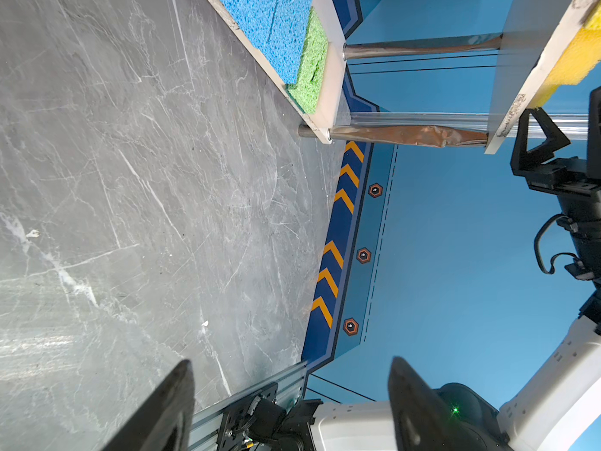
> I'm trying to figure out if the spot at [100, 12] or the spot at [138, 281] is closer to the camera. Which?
The spot at [100, 12].
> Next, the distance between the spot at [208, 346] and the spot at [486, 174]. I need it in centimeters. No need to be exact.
82 cm.
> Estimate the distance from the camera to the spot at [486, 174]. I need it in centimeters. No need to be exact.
83 cm.
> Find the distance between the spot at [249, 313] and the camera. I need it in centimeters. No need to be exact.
53 cm.
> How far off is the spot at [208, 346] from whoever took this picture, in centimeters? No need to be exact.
43 cm.
